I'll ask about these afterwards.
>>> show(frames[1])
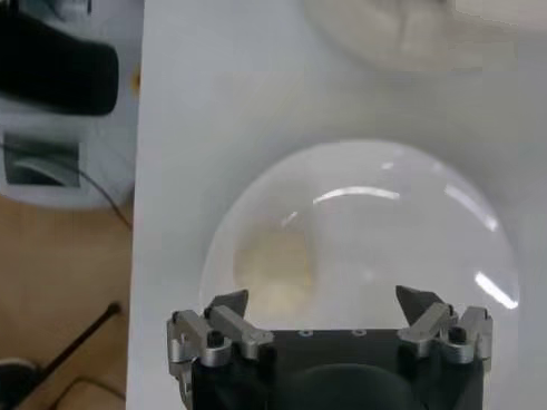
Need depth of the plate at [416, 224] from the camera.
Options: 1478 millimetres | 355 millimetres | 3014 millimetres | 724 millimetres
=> 355 millimetres
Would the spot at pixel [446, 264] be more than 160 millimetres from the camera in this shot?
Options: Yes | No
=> Yes
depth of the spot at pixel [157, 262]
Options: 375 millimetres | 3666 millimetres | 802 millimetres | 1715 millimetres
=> 375 millimetres
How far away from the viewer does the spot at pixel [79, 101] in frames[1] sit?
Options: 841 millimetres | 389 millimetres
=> 841 millimetres
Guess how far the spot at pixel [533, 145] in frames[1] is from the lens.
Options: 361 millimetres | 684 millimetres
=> 361 millimetres
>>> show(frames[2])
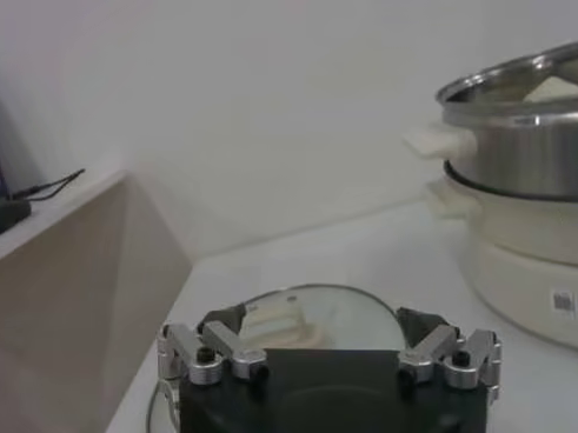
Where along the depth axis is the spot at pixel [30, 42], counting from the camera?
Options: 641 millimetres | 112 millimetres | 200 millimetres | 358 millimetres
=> 641 millimetres
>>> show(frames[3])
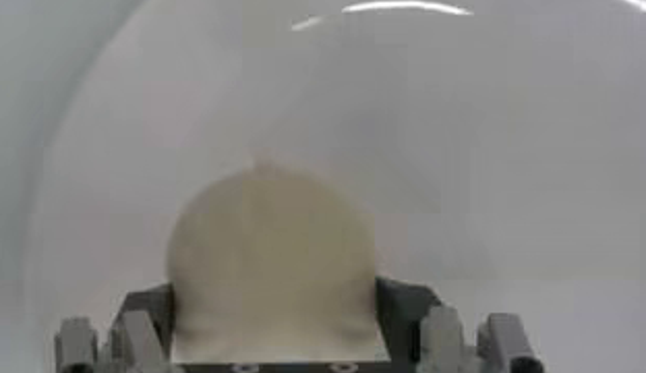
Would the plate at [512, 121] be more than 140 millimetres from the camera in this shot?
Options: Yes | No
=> Yes
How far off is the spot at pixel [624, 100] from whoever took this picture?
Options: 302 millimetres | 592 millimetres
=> 302 millimetres
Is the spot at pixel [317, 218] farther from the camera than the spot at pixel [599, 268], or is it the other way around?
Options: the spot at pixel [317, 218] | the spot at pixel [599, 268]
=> the spot at pixel [599, 268]
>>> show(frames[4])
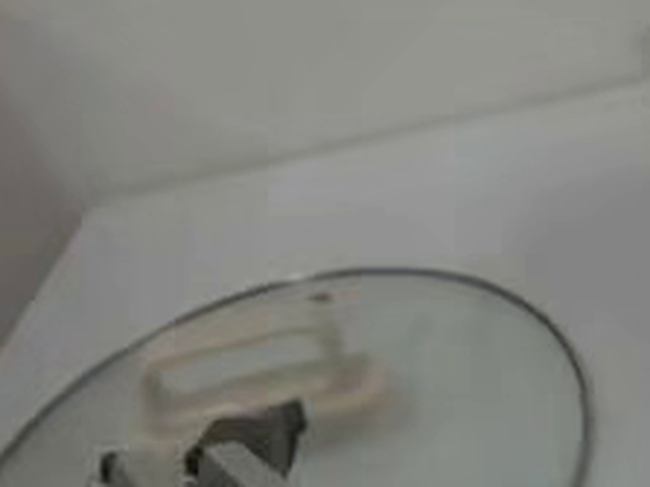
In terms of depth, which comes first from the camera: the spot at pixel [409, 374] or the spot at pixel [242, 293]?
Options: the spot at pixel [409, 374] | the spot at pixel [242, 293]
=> the spot at pixel [409, 374]
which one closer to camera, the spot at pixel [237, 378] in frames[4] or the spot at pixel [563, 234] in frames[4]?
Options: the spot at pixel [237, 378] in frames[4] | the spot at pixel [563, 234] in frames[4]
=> the spot at pixel [237, 378] in frames[4]
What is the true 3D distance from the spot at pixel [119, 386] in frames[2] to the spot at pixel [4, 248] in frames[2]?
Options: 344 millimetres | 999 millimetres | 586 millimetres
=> 586 millimetres
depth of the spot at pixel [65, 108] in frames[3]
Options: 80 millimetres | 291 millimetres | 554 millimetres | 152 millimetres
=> 291 millimetres
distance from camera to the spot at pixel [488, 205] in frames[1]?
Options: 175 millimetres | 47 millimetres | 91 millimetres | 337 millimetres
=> 337 millimetres
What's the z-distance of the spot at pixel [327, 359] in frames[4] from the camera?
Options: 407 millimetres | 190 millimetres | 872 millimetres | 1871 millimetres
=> 407 millimetres
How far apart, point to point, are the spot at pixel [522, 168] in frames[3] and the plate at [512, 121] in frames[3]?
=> 21 millimetres
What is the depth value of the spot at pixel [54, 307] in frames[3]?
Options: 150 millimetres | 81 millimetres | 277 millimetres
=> 277 millimetres
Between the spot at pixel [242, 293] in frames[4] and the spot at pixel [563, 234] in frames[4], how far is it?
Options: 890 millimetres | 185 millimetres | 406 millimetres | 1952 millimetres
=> 185 millimetres
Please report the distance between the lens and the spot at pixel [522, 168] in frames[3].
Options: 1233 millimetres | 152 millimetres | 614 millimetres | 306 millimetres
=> 306 millimetres
